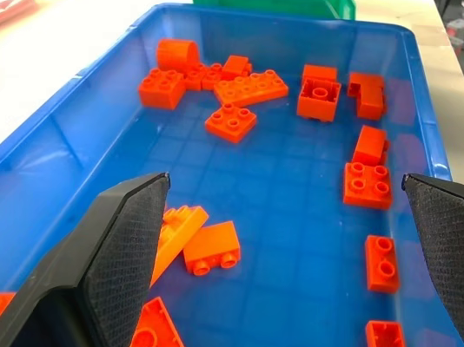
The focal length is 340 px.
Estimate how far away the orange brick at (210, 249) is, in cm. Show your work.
Physical size ≈ 3.0 cm
Edges: (184, 256), (238, 242)
Apparent size = √((238 − 184)² + (256 − 242)²) = 56 px
Distance = focal length × physical size ÷ apparent size = 340 × 3.0 ÷ 56 = 18.2 cm
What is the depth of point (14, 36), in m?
0.40
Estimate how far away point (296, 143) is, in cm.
26.1
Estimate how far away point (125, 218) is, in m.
0.07
